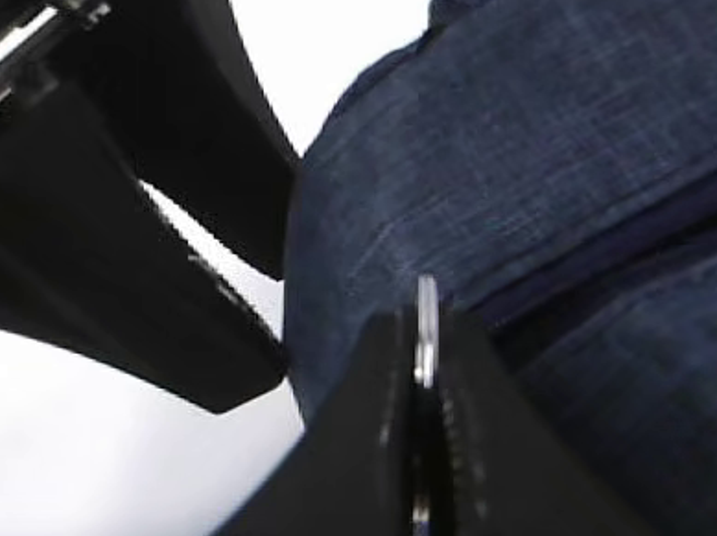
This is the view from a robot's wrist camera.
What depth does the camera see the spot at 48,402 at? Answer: 15.8 in
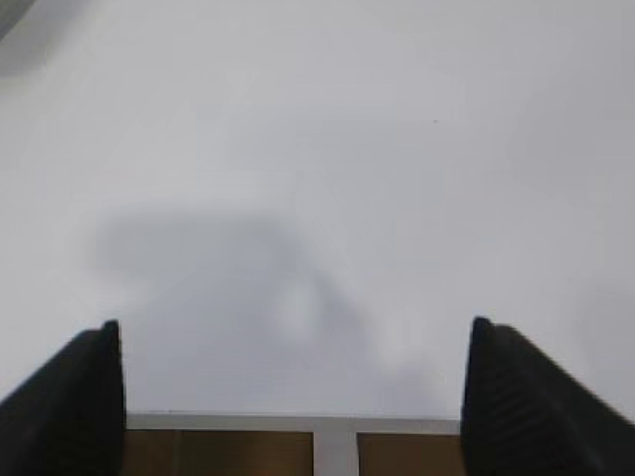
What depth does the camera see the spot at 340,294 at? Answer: 14.3 in
